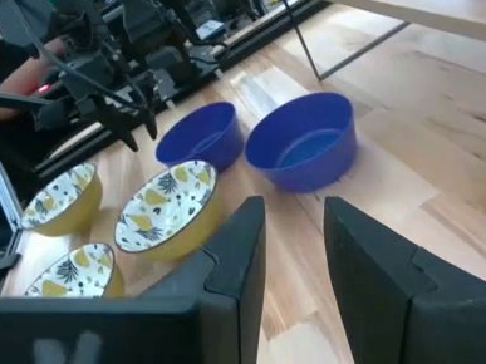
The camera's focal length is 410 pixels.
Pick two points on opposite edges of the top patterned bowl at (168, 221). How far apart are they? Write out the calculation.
True size ≈ 11.4 cm
Edge pixels: (131, 253), (216, 175)
Apparent size = √((216 - 131)² + (253 - 175)²) = 115 px
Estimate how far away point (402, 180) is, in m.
0.360
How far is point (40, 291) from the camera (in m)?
0.406
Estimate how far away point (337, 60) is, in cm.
60.3
